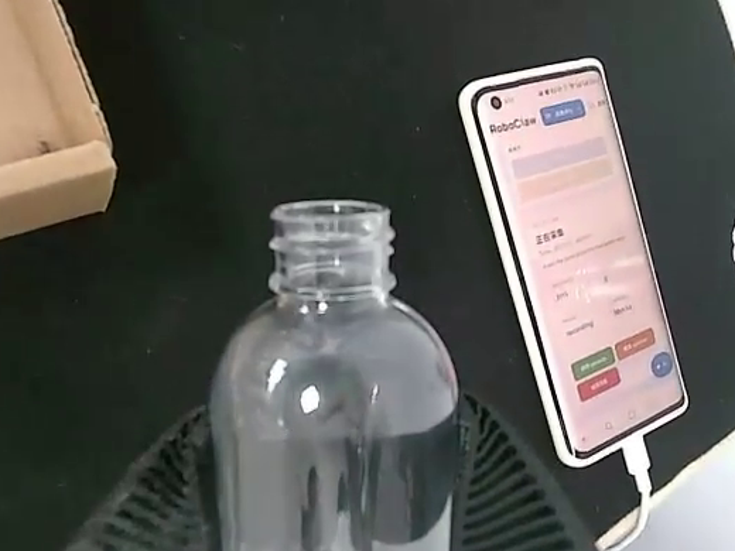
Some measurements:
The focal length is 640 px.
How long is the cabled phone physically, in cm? 16.1 cm.
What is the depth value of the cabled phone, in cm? 26.8 cm.
